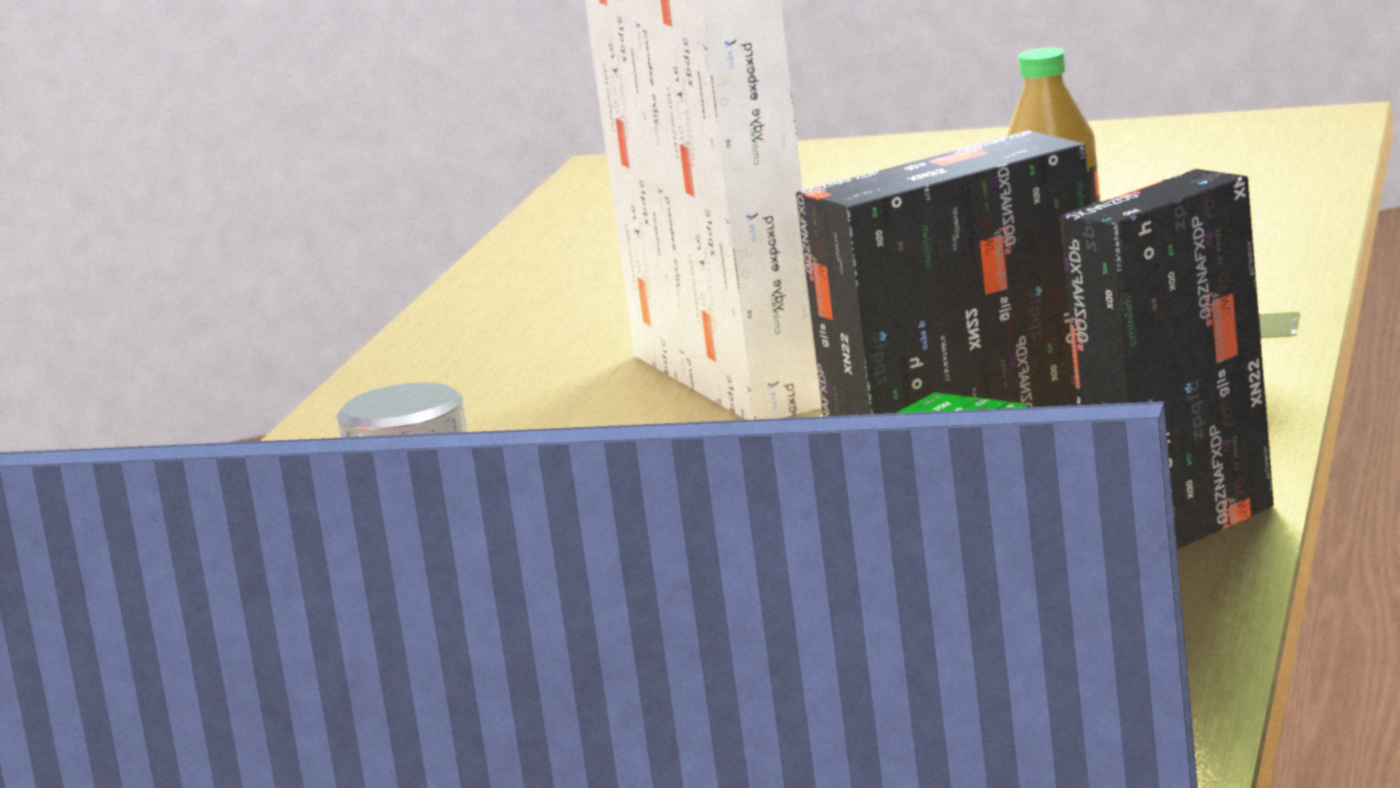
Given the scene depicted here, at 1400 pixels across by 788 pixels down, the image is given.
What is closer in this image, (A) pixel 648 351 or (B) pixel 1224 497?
(B) pixel 1224 497

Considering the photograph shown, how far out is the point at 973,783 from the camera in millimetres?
1237

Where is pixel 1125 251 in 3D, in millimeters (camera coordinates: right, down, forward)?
(228, -76, 1757)

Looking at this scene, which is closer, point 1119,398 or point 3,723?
point 3,723

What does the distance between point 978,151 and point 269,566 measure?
794 mm

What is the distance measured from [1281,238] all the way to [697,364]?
0.48 meters

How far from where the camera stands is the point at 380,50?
5.03 meters

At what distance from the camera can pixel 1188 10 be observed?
5375mm

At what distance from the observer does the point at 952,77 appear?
5294 millimetres

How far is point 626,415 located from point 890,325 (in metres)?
0.32

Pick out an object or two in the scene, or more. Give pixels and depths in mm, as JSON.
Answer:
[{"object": "box", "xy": [945, 277], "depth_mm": 1924}]

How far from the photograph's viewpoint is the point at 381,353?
240.8 cm

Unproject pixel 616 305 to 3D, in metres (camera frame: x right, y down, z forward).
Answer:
(-0.063, -0.066, 2.452)

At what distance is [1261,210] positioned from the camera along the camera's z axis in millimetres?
2477

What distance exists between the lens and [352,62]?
5.03 meters

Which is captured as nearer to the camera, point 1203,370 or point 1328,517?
point 1203,370

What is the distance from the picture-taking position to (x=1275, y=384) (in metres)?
2.08

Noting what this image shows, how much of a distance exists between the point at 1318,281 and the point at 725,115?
0.47 m
